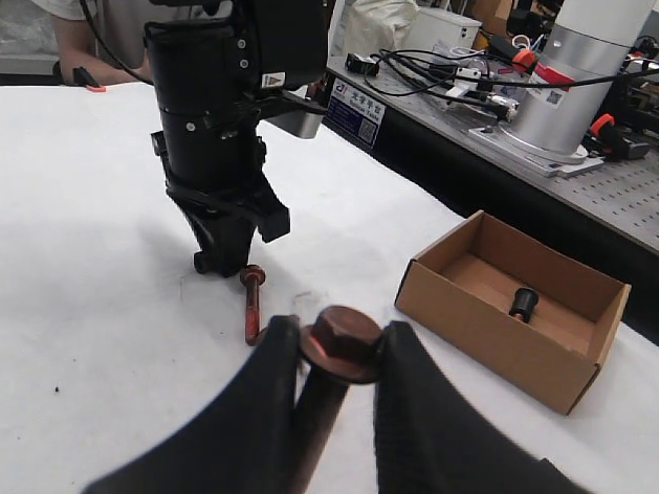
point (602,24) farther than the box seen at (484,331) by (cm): 18
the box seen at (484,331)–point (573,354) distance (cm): 6
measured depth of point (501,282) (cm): 49
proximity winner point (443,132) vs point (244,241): point (244,241)
